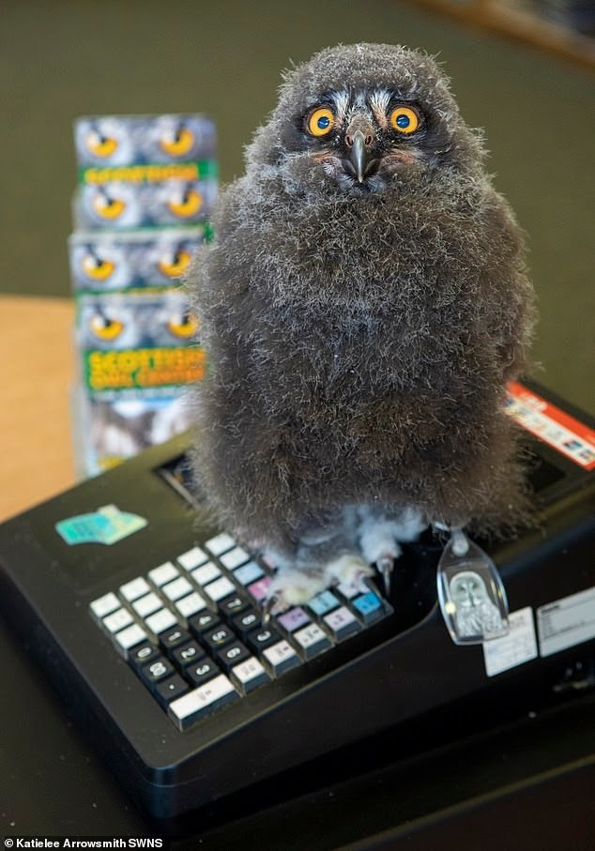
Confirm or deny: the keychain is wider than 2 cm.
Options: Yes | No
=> Yes
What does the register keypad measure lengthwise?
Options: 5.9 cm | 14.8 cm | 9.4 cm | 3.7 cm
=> 14.8 cm
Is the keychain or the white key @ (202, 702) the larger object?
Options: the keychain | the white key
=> the keychain
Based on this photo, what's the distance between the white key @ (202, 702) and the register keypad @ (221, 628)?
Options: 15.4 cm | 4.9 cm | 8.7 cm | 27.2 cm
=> 4.9 cm
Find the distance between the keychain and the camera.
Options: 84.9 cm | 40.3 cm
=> 84.9 cm
